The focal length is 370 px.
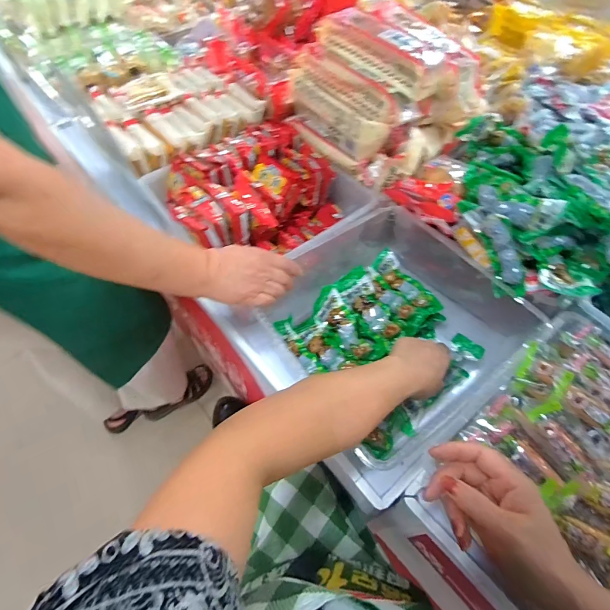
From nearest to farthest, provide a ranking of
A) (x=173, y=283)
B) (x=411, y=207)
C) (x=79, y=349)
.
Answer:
(x=173, y=283)
(x=411, y=207)
(x=79, y=349)

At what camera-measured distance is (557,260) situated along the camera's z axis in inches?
18.54

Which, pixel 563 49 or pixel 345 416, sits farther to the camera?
pixel 563 49

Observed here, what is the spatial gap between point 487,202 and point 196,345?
1007 mm

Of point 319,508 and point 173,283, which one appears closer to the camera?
point 173,283

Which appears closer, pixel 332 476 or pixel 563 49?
pixel 332 476

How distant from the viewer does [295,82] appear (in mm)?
650

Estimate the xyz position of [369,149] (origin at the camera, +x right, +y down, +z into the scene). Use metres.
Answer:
(0.104, -0.249, 0.586)

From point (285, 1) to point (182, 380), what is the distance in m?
1.017

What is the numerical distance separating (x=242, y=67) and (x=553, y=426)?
80.5 cm

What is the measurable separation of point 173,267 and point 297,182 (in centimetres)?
28.1

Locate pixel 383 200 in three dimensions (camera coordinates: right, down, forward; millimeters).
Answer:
(129, -170, 597)

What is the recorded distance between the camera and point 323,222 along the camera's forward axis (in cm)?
66.4

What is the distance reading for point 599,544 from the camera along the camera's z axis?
13.83 inches

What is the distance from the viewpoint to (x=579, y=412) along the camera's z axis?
0.387m

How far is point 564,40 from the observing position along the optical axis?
0.720 m

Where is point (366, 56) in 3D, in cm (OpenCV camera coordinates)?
(9.5, -38.3, 56.2)

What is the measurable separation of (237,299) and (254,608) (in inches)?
12.09

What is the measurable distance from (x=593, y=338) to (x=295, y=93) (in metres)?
0.594

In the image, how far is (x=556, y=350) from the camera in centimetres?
44.8

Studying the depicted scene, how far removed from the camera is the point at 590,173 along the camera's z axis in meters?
0.506

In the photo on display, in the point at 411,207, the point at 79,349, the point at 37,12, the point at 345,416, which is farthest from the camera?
the point at 37,12

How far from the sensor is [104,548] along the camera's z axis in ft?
0.643
